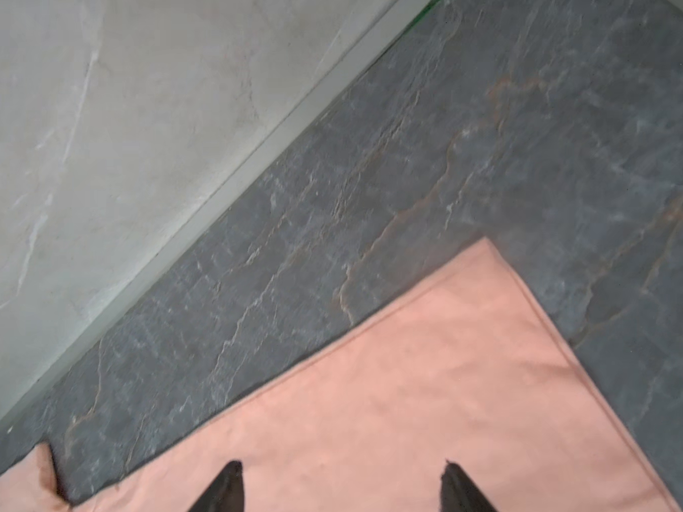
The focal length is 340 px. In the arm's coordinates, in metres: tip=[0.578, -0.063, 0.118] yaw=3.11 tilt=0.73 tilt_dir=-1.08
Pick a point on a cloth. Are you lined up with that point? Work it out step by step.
Cloth: pixel (456, 379)
Spot straight below the gripper: (415, 407)
Gap right in the picture ≈ 0.024 m
Gap up in the picture ≈ 0.016 m
Picture right, in the arm's axes = (cos(yaw), sin(yaw)) = (cos(3.11), sin(3.11)) = (-1.000, 0.032)
Picture up, in the arm's axes = (-sin(yaw), cos(yaw)) = (-0.032, -1.000)
Move = gap right × picture right + gap up × picture up = 0.024 × (-1.000, 0.032) + 0.016 × (-0.032, -1.000) = (-0.025, -0.015) m
Target = tip + move = (0.578, -0.063) + (-0.025, -0.015) = (0.553, -0.078) m
Distance to move = √((-0.025)² + (-0.015)²) = 0.029 m
Lined up (within 0.02 m)? 0.029 ≥ 0.02, so no
